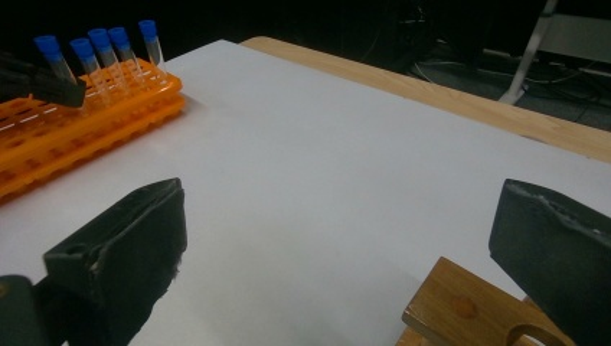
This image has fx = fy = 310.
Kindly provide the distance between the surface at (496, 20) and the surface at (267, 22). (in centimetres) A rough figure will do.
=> ~130 cm
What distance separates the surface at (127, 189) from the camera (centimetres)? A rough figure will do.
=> ~32 cm
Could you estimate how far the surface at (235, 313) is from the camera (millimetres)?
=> ~217 mm
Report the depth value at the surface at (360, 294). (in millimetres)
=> ~221 mm
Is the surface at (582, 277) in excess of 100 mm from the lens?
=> No
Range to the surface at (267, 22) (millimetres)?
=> ~1559 mm
